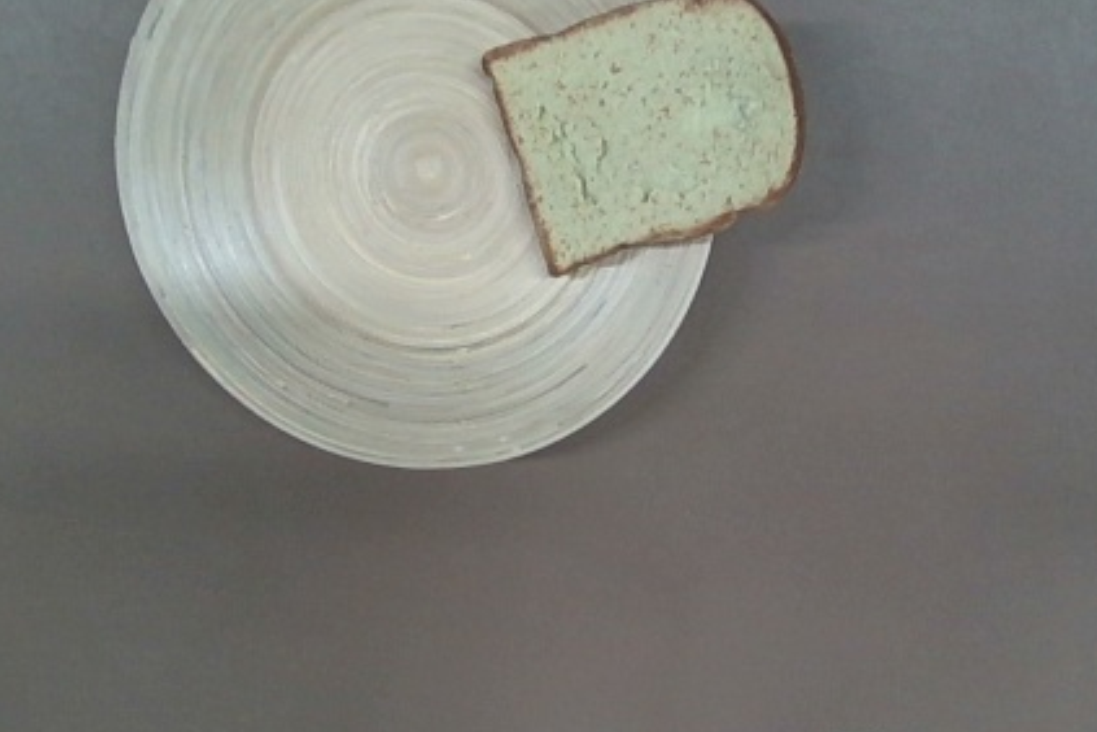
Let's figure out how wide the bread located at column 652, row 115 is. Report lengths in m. 0.141 metres
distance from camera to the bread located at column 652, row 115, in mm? 475 millimetres
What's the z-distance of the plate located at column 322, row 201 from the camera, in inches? 20.8 inches
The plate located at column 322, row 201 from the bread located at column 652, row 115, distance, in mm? 182 millimetres
